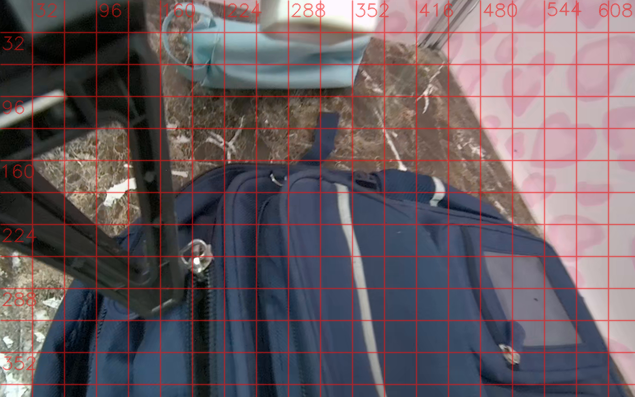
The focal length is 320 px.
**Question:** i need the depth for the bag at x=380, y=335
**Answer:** 6.6 in.

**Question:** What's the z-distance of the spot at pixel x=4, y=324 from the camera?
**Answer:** The camera is 6.8 in from the spot at pixel x=4, y=324.

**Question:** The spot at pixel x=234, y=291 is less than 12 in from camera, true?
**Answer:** Yes.

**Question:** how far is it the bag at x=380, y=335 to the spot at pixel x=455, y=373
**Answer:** Roughly 2.1 in in a straight line.

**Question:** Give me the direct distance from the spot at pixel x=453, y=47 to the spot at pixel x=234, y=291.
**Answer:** Best guess: 27.0 in.

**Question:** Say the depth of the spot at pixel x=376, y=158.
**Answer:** Approximately 16.5 in.

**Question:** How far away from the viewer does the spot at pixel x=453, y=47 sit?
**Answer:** I'd estimate 26.6 in.

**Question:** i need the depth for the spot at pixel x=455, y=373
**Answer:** Approximately 7.4 in.

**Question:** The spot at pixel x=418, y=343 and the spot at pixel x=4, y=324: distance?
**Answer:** I get 10.2 in.

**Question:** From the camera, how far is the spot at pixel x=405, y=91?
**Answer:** I'd say 20.8 in.

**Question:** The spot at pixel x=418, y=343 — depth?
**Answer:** About 7.2 in from the camera.

